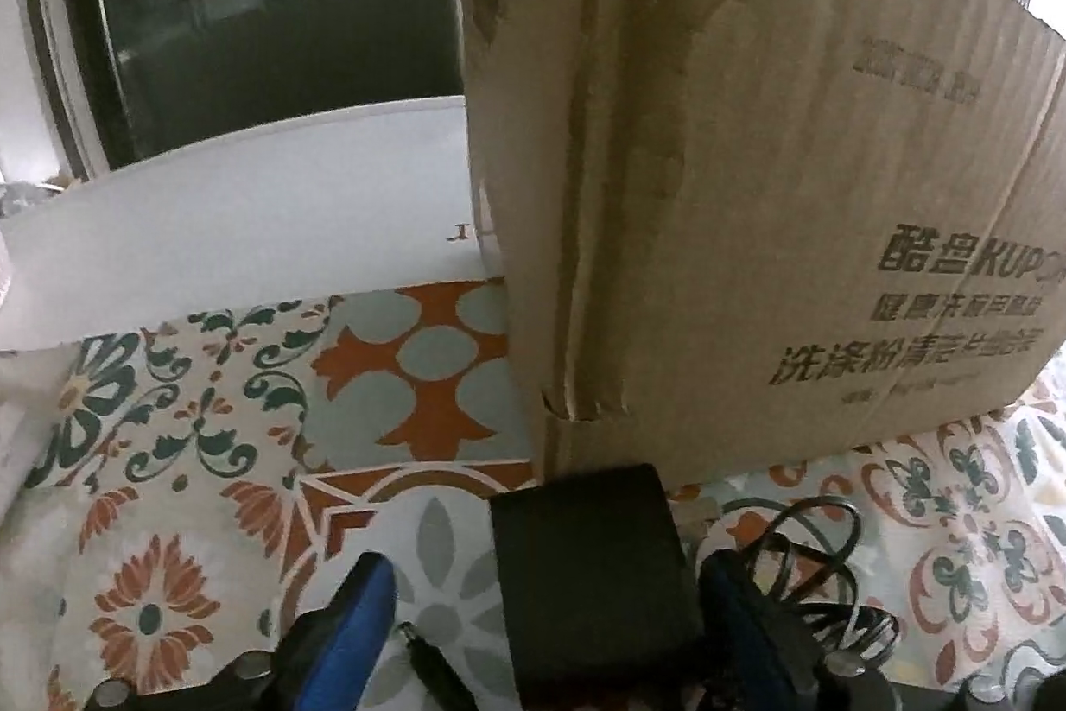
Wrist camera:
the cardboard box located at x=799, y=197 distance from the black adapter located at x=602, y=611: 8.7 cm.
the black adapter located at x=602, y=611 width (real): 4.1 cm.
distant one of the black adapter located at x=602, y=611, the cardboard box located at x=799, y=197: The black adapter.
